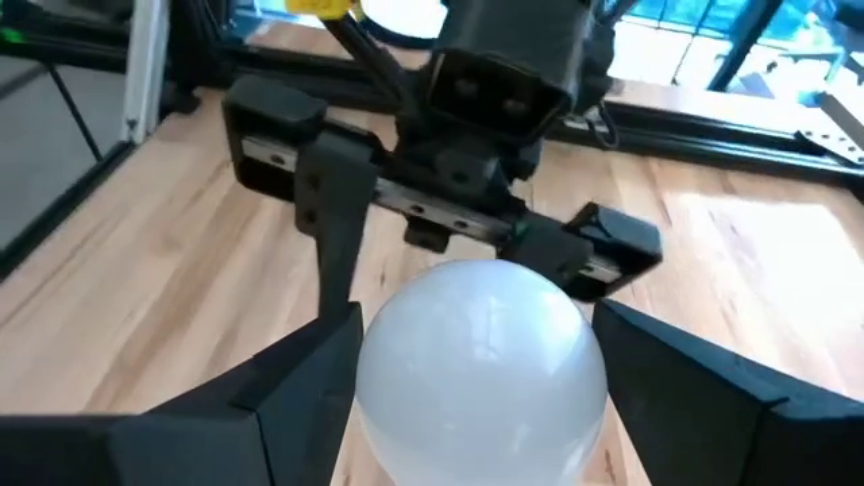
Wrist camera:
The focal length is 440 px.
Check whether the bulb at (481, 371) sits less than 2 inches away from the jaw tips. Yes
